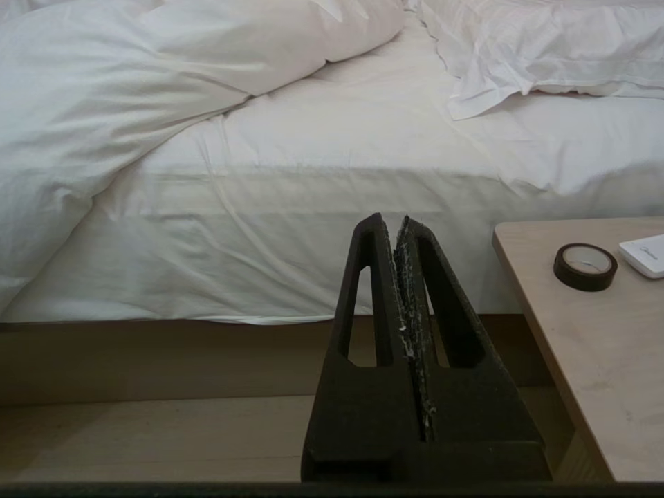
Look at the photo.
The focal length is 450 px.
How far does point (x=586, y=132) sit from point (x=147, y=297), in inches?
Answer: About 24.2 in
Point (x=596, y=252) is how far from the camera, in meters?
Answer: About 0.419 m
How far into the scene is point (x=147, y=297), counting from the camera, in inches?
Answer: About 25.2 in
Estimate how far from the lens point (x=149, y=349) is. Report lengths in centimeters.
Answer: About 82.7 cm
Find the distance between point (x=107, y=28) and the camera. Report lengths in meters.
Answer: About 0.554 m
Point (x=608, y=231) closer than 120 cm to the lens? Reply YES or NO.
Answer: YES
